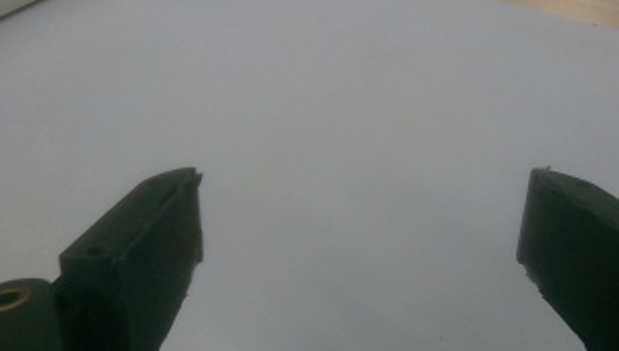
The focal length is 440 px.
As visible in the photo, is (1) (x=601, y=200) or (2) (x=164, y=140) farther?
(2) (x=164, y=140)

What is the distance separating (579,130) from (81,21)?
1.211 feet

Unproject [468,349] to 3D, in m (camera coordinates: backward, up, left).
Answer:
(-0.171, -0.068, -0.062)

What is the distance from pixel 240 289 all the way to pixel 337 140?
0.329ft

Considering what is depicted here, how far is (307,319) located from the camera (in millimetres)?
183

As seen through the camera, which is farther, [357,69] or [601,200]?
[357,69]

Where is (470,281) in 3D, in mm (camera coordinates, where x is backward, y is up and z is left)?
(-189, -46, -70)

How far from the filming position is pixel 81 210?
226mm

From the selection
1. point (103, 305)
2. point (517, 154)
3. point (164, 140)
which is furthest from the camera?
point (164, 140)

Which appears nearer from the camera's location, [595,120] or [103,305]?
[103,305]

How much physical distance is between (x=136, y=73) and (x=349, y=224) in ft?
0.622

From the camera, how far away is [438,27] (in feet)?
1.050

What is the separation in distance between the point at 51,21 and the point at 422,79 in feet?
0.982

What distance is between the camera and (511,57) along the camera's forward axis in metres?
0.292

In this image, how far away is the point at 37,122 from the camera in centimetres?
27.3

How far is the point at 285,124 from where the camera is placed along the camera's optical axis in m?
0.260

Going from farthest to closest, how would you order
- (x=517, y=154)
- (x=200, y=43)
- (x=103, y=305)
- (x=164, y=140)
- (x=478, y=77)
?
1. (x=200, y=43)
2. (x=478, y=77)
3. (x=164, y=140)
4. (x=517, y=154)
5. (x=103, y=305)

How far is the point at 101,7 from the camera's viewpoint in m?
0.368

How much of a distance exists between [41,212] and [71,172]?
27mm

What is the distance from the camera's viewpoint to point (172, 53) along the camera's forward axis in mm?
315

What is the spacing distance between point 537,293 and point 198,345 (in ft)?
0.467

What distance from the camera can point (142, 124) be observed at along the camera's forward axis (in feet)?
0.876

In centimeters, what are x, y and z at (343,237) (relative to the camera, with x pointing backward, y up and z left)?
(-20.7, -2.9, -1.6)
